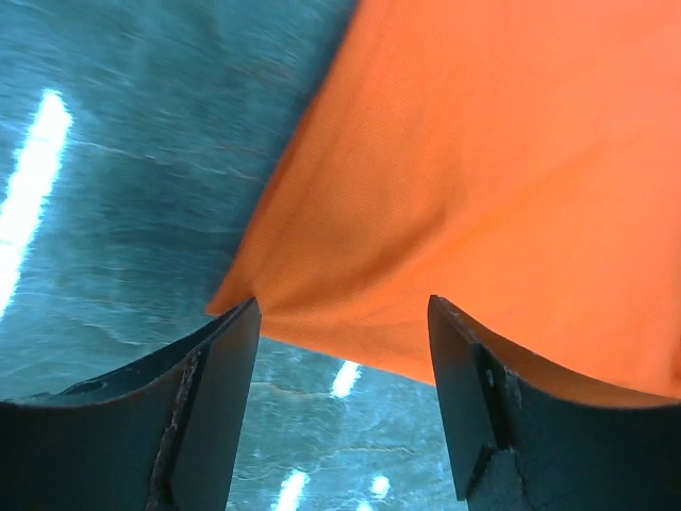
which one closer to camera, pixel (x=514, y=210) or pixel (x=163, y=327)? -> pixel (x=163, y=327)
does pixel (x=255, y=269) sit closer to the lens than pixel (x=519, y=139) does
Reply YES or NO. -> YES
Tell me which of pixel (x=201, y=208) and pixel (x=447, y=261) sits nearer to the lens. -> pixel (x=201, y=208)
